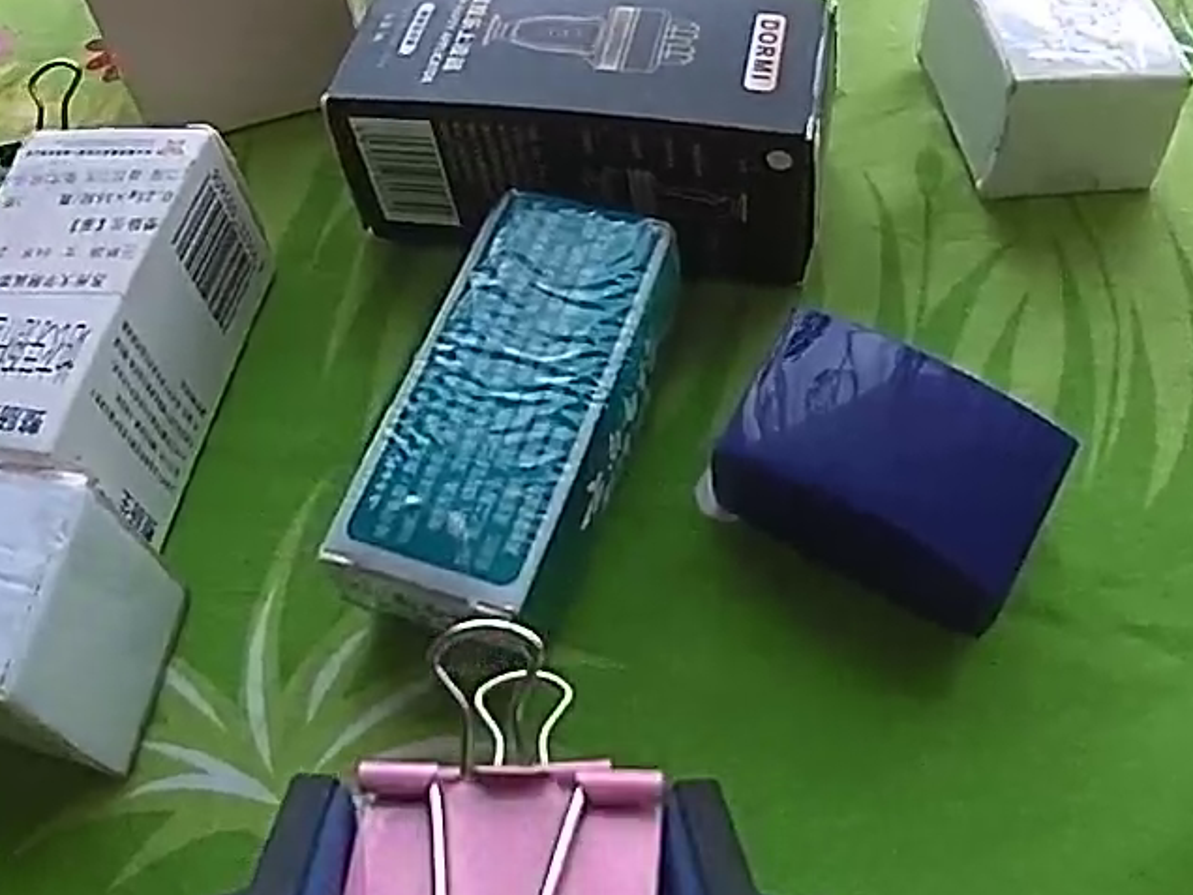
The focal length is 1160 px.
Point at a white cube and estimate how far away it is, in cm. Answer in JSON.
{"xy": [1057, 72], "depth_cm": 17.7}
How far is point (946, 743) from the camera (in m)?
0.161
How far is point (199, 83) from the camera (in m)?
0.226
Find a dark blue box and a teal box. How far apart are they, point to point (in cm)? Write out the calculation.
Dark blue box: pixel (860, 453), depth ≈ 15.9 cm
Teal box: pixel (473, 503), depth ≈ 16.0 cm
Difference across the image ≈ 5.5 cm
Depth difference = 16.0 - 15.9 = 0.1 cm
Total distance = √(difference across the image² + depth difference²) = √(5.5² + 0.1²) = 5.5 cm
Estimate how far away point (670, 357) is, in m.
0.198
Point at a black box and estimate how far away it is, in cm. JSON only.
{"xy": [672, 96], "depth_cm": 17.3}
